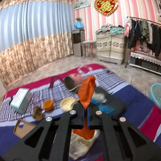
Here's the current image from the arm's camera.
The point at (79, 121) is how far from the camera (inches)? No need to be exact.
3 inches
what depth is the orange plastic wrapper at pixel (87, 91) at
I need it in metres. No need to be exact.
0.10 metres
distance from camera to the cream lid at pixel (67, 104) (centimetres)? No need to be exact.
27 centimetres
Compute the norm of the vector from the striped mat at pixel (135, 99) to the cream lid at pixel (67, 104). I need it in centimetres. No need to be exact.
27 centimetres
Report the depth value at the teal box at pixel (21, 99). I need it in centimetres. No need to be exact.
24 centimetres
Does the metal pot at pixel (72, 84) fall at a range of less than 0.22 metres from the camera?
no
